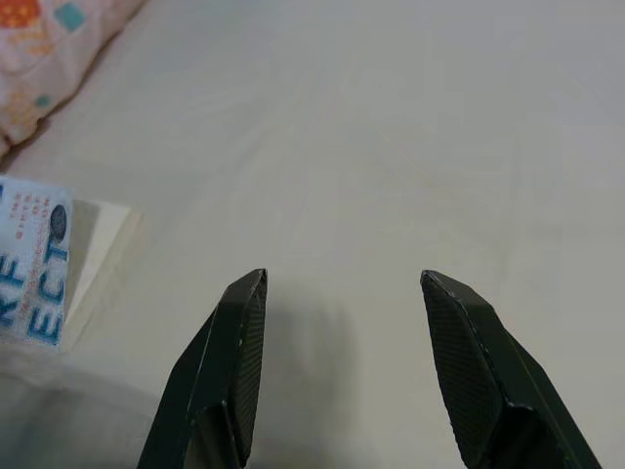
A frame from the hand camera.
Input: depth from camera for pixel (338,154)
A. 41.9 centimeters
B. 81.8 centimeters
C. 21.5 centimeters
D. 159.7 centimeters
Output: A
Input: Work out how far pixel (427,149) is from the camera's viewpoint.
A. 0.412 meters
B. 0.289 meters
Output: A
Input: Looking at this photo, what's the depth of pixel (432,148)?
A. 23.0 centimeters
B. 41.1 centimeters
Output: B
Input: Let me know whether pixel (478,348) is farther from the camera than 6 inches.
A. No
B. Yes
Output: A
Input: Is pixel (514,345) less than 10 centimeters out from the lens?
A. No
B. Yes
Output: B
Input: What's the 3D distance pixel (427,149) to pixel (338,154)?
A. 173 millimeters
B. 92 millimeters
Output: B
